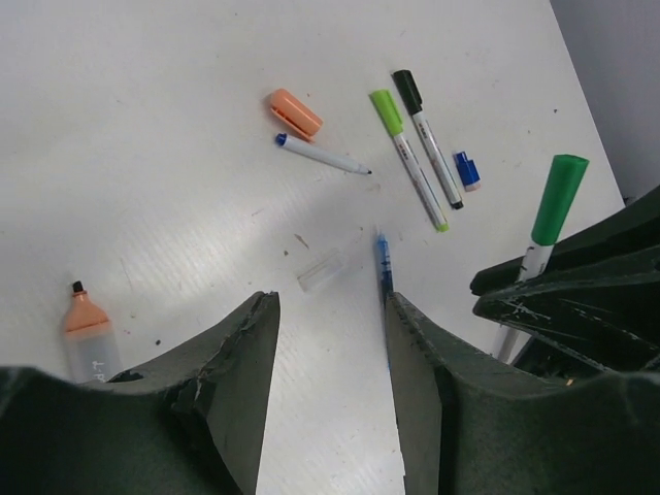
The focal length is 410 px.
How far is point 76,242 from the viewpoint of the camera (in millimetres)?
232

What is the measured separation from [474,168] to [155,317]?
1.041 feet

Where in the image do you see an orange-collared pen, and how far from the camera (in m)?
[85,330], 0.220 m

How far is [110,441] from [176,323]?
0.224 meters

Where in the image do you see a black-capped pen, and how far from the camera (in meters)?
[428, 134], 0.375 meters

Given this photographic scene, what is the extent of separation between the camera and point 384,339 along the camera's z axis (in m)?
0.341

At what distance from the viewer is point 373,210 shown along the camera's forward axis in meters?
0.346

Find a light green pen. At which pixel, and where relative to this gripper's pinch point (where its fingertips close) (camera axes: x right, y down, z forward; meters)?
(407, 155), offset (0.069, -0.104, 0.211)

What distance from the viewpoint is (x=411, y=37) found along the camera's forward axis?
1.265 feet

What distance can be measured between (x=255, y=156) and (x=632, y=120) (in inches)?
21.86

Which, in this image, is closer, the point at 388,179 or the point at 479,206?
the point at 388,179

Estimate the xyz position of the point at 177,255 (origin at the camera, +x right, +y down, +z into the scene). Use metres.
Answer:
(-0.099, 0.002, 0.261)

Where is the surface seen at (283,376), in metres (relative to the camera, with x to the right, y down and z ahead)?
(-0.034, 0.091, 0.292)

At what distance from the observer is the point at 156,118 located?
26.0cm

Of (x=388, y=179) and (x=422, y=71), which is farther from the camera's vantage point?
(x=422, y=71)

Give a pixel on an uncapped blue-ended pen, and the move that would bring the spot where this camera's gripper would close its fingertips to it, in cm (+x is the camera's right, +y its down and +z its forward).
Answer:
(320,155), offset (-0.8, -9.3, 16.5)

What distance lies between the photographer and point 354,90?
0.345 meters

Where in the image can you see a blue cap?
(467,170)

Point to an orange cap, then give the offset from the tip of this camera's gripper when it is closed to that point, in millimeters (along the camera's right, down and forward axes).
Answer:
(294,113), offset (-26, -118, 143)

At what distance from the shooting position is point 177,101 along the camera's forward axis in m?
0.268

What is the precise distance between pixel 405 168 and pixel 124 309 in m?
0.256

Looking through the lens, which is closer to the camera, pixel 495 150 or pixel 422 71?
pixel 422 71

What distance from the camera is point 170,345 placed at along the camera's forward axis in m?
0.254
